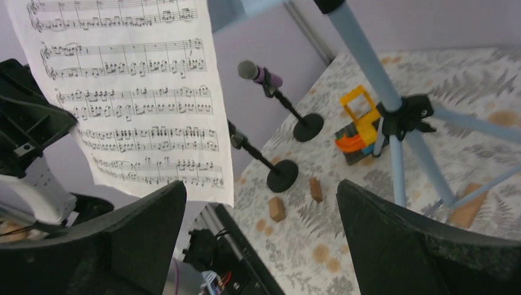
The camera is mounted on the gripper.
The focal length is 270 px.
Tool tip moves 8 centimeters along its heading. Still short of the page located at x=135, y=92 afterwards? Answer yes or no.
yes
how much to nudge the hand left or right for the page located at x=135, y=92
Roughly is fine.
12 centimeters to the left
